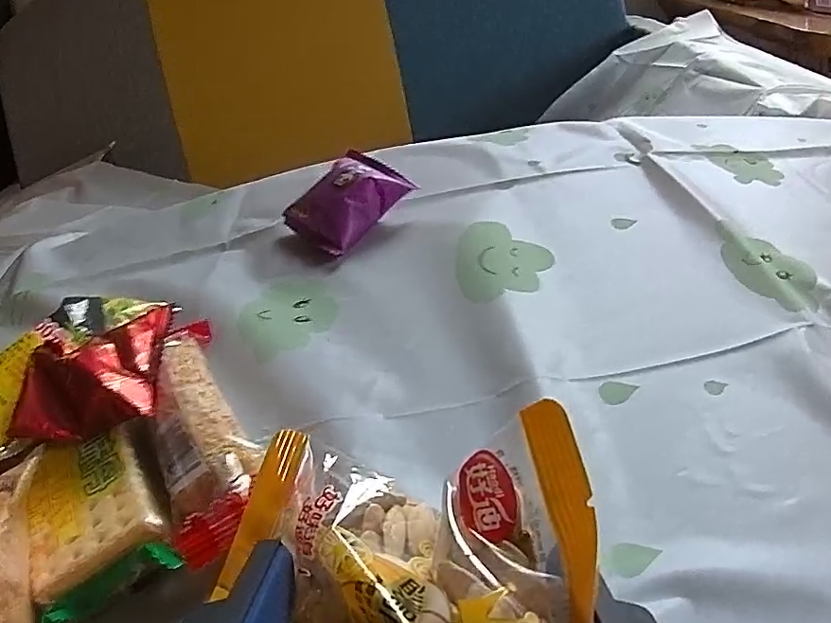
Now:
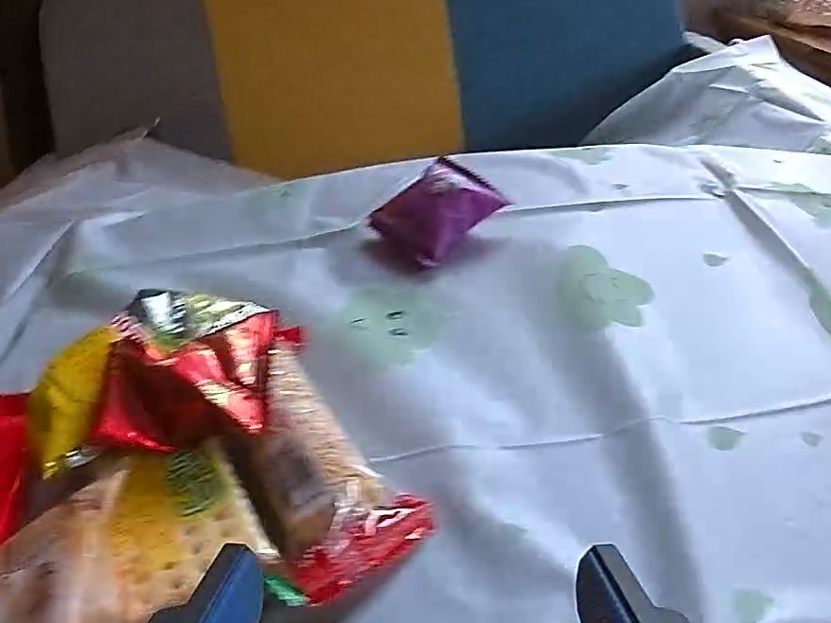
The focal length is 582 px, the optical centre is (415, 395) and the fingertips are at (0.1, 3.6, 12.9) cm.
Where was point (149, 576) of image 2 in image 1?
[56, 549]
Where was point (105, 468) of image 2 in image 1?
[24, 457]
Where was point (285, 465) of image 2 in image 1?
[171, 442]
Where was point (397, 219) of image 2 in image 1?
[307, 213]
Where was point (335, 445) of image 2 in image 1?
[217, 420]
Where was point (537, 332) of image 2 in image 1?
[431, 307]
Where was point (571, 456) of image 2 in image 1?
[453, 420]
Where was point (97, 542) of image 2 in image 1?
[8, 519]
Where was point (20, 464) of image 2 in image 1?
out of view
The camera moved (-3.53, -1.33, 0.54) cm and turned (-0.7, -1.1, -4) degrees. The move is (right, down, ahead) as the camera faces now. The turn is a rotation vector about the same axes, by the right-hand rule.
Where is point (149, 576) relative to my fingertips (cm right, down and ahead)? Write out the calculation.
Match in image 1: (56, 549)
Lens distortion: too large to triangulate
Depth by eye ≈ 14.8 cm
Right of the camera ≈ -7.6 cm
Down from the camera ≈ 5.1 cm
From the fingertips = (right, down, depth) - fingertips = (-7.6, 5.1, 14.8) - (0.1, 3.6, 12.9) = (-7.7, 1.5, 1.9) cm
If I closed now, would that point be between the fingertips? no
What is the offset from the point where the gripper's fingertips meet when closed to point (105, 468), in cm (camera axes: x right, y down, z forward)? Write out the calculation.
Match in image 1: (24, 457)
Lens distortion: too large to triangulate
Depth by eye ≈ 17.9 cm
Right of the camera ≈ -10.7 cm
Down from the camera ≈ 2.5 cm
From the fingertips = (right, down, depth) - fingertips = (-10.7, 2.5, 17.9) - (0.1, 3.6, 12.9) = (-10.8, -1.1, 5.0) cm
If I closed now, would that point be between the fingertips? no
